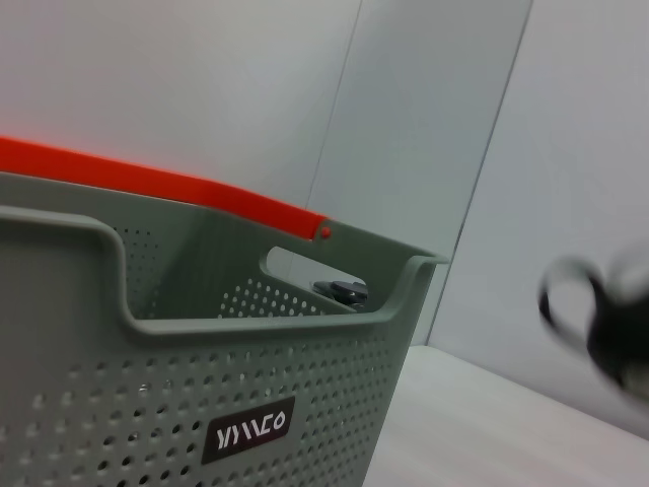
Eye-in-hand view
Input: How much distance separates the camera from the storage bin at pixel column 204, row 386, in inches? Answer in a sentence.
Output: I'd estimate 10.3 in.
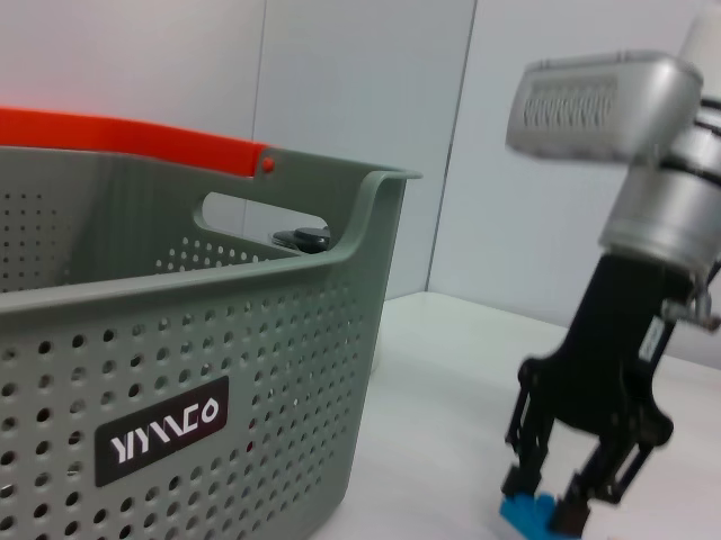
Input: How much distance separates the camera from the blue block at pixel column 530, row 519, in inches? Answer in a sentence.
Output: I'd estimate 14.4 in.
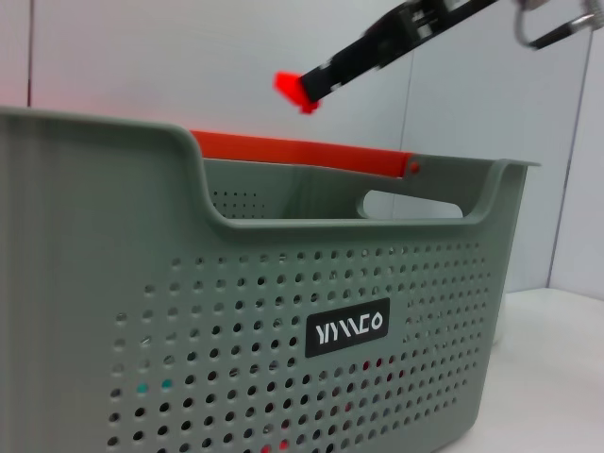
Input: How much distance separates the camera from point column 210, row 167, in inches? Answer in a sentence.
Output: I'd estimate 20.2 in.
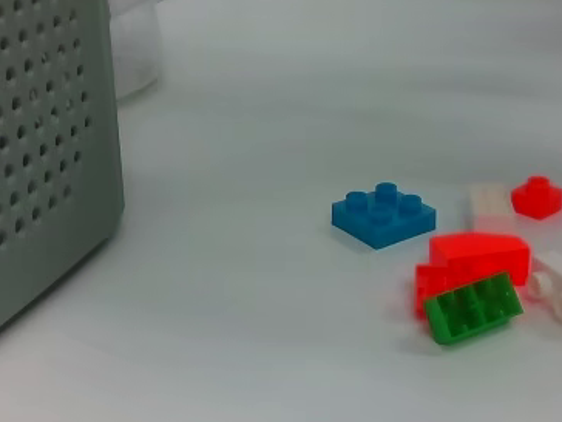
Input: How much distance separates the camera from point column 371, row 234, in inches? Answer in a sentence.
Output: I'd estimate 15.0 in.
